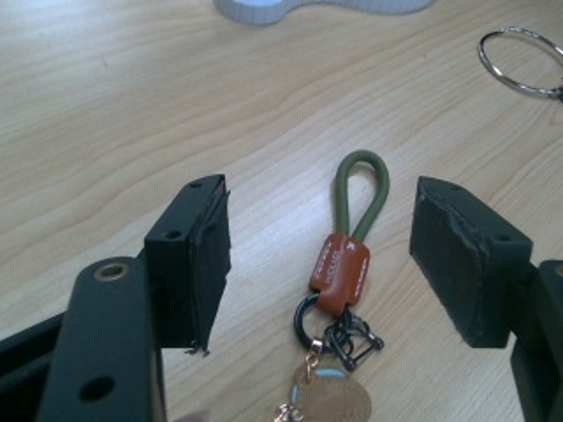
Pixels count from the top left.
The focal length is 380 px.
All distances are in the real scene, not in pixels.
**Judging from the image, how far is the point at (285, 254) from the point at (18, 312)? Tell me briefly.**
My estimate is 12.2 centimetres.

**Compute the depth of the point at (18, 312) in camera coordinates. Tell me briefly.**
I'd say 16.9 centimetres.

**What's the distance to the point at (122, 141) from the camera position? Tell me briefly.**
It's about 22.2 centimetres away.

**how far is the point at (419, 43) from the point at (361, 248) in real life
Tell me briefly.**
I get 21.8 centimetres.

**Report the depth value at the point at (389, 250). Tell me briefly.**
Roughly 21.1 centimetres.

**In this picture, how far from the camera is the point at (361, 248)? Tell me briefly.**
19.6 centimetres, roughly.

